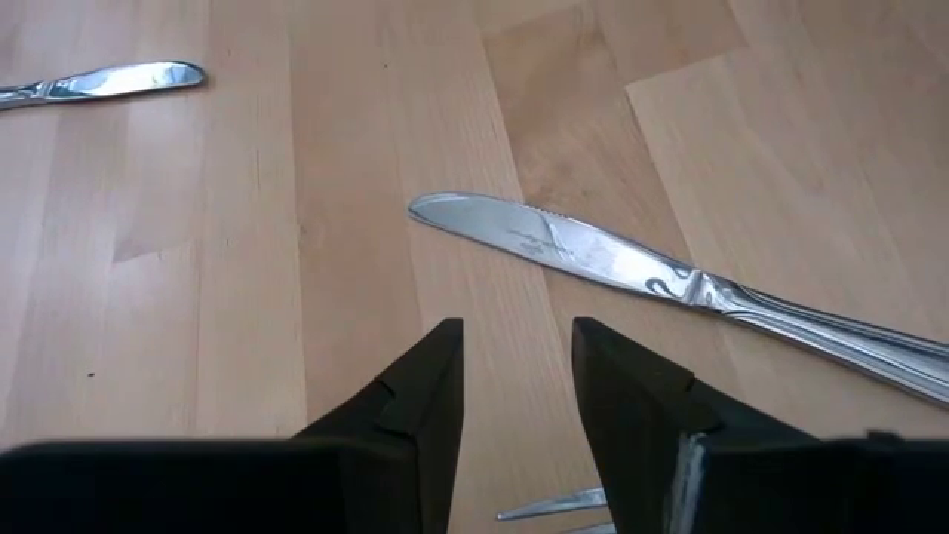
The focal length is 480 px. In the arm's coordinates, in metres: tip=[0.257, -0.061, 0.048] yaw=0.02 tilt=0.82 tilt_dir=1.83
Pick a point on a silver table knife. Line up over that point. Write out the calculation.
Silver table knife: pixel (110, 82)
Where the gripper would land: (544, 385)
Error right in the image ≈ -0.222 m
Error up in the image ≈ 0.169 m
Image right, in the arm's axes = (cos(yaw), sin(yaw)) = (cos(0.02), sin(0.02)) = (1.000, 0.020)
Image up, in the arm's axes = (-sin(yaw), cos(yaw)) = (-0.020, 1.000)
Move = error right × image right + error up × image up = -0.222 × (1.000, 0.020) + 0.169 × (-0.020, 1.000) = (-0.225, 0.165) m
Goal = tip + move = (0.257, -0.061) + (-0.225, 0.165) = (0.032, 0.104) m
Length of the move = √((-0.225)² + 0.165²) = 0.279 m
Already lined up (within 0.02 m)? 0.279 ≥ 0.02, so no
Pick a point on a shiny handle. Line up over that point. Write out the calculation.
Shiny handle: pixel (897, 356)
Where the gripper would land: (544, 385)
Error right in the image ≈ 0.096 m
Error up in the image ≈ 0.003 m
Image right, in the arm's axes = (cos(yaw), sin(yaw)) = (cos(0.02), sin(0.02)) = (1.000, 0.020)
Image up, in the arm's axes = (-sin(yaw), cos(yaw)) = (-0.020, 1.000)
Move = error right × image right + error up × image up = 0.096 × (1.000, 0.020) + 0.003 × (-0.020, 1.000) = (0.096, 0.005) m
Goal = tip + move = (0.257, -0.061) + (0.096, 0.005) = (0.353, -0.056) m
Length of the move = √(0.096² + 0.005²) = 0.096 m
Already lined up (within 0.02 m)? 0.096 ≥ 0.02, so no
